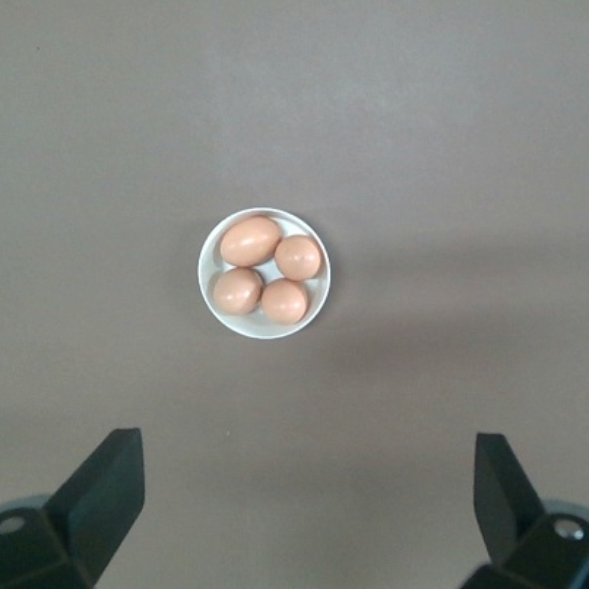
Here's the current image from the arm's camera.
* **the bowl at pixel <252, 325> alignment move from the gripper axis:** Left: 8cm; down: 6cm
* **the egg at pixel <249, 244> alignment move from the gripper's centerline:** Left: 8cm; up: 2cm
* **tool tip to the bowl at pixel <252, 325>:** 36cm
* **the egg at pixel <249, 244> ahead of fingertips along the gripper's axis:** 35cm
